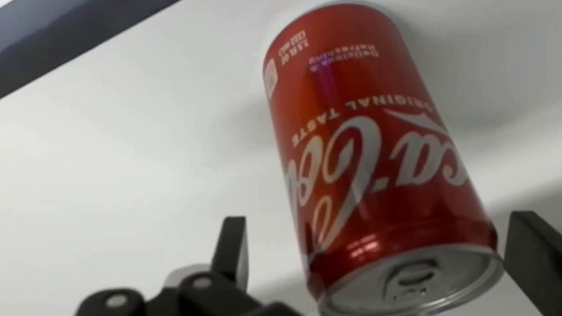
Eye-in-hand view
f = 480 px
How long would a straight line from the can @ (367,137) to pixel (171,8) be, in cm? 8.1cm
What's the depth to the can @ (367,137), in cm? 14.9cm
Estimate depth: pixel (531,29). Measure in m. 0.207m
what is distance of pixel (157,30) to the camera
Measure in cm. 17.4cm
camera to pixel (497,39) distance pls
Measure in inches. 8.2in
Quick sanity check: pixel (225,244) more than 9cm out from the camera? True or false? true
